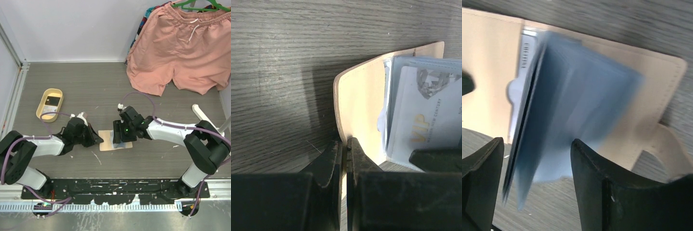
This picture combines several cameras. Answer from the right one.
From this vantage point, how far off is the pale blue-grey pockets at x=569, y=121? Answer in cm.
14.8 centimetres

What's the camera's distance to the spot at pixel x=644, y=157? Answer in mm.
154 millimetres

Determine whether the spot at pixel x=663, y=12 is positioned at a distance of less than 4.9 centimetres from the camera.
no

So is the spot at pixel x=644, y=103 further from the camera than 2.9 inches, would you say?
yes

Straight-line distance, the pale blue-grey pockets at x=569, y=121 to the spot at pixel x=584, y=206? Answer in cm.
6.0 centimetres

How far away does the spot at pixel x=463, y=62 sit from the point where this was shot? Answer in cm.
14.5 centimetres

